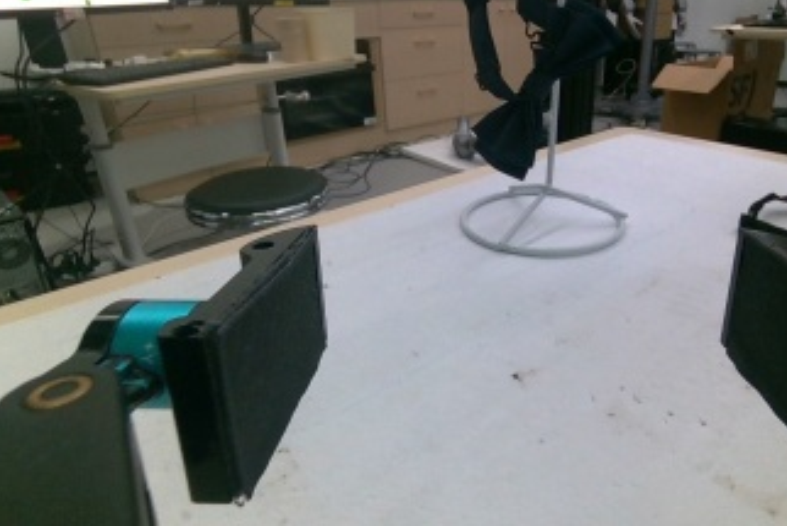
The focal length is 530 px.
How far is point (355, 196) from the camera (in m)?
2.340
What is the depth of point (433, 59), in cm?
305.8
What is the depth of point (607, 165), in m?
0.586
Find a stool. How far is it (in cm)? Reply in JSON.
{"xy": [257, 196], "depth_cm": 114.1}
